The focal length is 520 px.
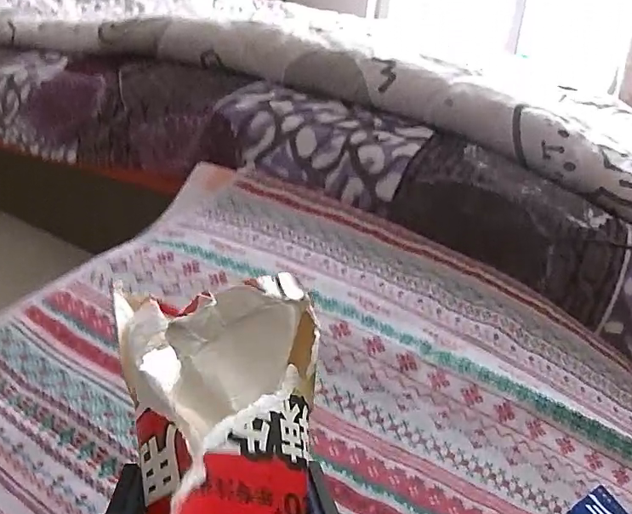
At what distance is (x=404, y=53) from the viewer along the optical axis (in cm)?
73.7

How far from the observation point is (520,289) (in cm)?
52.9

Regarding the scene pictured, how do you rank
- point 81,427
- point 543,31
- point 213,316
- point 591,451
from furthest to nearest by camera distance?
point 543,31, point 591,451, point 81,427, point 213,316

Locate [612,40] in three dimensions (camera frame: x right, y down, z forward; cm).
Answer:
(145.0, -108.5, 207.5)

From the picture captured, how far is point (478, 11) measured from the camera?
2.347m

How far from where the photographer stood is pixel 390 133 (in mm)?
635

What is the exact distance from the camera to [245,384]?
0.104 metres

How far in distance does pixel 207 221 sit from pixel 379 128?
0.831 ft

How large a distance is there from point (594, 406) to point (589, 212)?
23.4 centimetres

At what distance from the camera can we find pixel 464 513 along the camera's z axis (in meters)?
0.290

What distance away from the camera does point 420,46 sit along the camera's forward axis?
52.57 inches

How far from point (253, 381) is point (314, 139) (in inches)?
21.69

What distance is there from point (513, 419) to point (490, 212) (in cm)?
25.9

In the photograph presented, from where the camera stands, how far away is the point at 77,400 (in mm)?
308

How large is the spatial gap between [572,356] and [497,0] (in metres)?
2.379

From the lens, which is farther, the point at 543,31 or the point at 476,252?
the point at 543,31

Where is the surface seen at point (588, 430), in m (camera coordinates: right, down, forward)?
(0.220, 0.122, 0.357)

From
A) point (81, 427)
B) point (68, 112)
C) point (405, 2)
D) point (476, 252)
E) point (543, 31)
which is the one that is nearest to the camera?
point (81, 427)

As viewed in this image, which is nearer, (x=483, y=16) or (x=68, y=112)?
(x=68, y=112)

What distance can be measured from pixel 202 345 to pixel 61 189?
2.959 ft

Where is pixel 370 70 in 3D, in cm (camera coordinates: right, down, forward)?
(8.1, -25.5, 68.5)

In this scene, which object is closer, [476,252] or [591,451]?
[591,451]

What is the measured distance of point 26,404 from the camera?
296 millimetres
